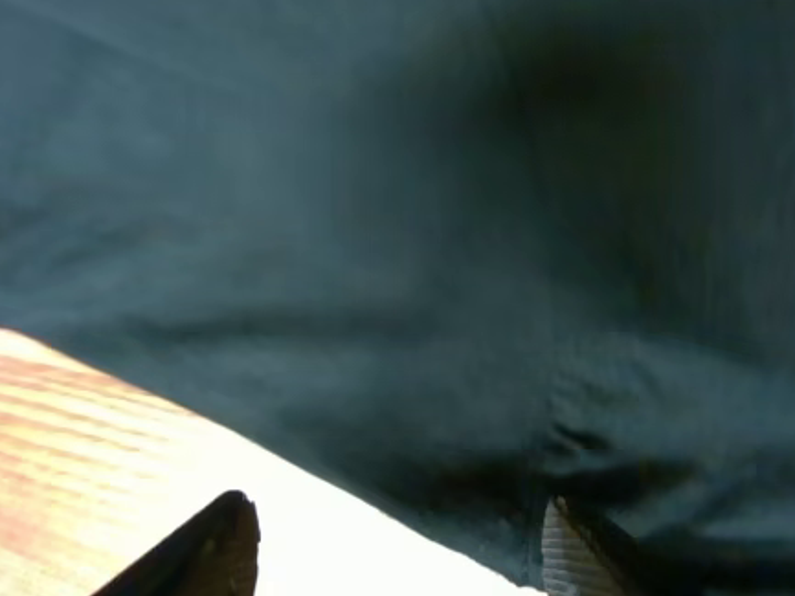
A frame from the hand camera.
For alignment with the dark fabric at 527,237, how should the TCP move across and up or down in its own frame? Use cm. right by 2.7, up by 3.2
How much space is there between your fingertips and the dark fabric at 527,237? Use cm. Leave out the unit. 6.5
